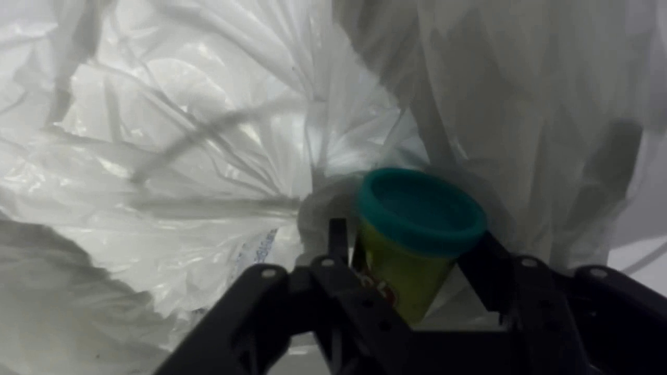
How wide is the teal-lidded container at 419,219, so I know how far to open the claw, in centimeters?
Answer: 4.3
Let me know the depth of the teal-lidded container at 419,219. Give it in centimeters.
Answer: 15.0
